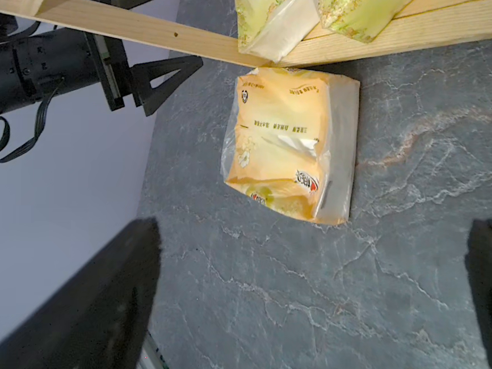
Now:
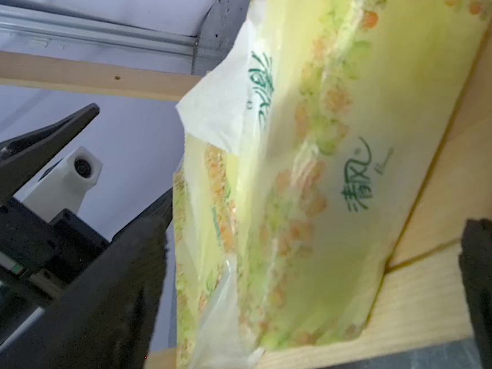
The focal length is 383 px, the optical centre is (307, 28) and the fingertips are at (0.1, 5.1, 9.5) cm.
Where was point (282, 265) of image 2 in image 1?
out of view
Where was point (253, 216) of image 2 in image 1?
out of view
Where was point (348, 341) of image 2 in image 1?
[363, 43]
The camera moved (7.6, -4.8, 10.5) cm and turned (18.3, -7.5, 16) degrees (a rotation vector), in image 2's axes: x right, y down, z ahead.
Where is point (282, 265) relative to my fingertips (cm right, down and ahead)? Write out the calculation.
Same point in image 1: out of view, so can't triangulate
Depth ≈ 12.4 cm
Right of the camera ≈ -0.8 cm
Down from the camera ≈ 7.2 cm
From the fingertips = (right, down, depth) − fingertips = (-0.8, 7.2, 12.4) − (0.1, 5.1, 9.5) = (-0.9, 2.1, 2.9) cm
Between the fingers? no
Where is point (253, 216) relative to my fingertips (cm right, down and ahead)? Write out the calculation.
Same point in image 1: out of view, so can't triangulate
Depth ≈ 13.5 cm
Right of the camera ≈ -1.9 cm
Down from the camera ≈ 6.2 cm
From the fingertips = (right, down, depth) − fingertips = (-1.9, 6.2, 13.5) − (0.1, 5.1, 9.5) = (-2.0, 1.1, 4.0) cm
Between the fingers? no
